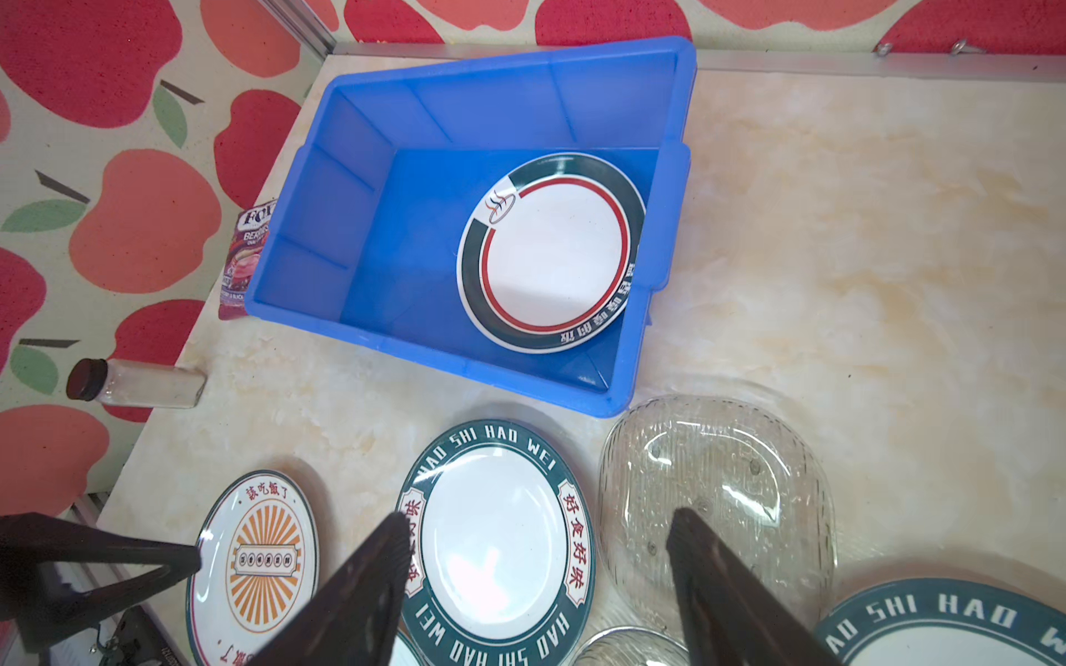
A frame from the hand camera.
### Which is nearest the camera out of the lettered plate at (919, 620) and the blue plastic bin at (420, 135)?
The lettered plate

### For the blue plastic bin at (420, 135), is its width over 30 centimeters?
No

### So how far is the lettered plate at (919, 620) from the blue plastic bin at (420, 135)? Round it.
Around 54 centimeters

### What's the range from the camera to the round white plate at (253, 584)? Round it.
Around 38 centimeters

